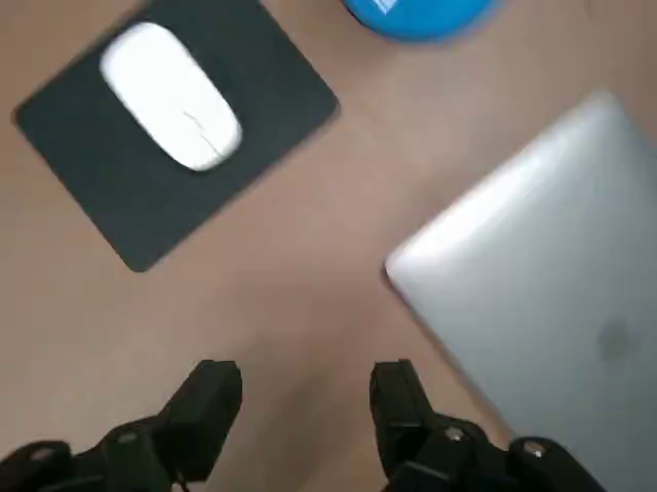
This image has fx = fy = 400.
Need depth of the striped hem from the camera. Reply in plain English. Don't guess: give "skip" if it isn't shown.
skip

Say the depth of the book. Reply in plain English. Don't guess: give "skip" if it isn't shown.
skip

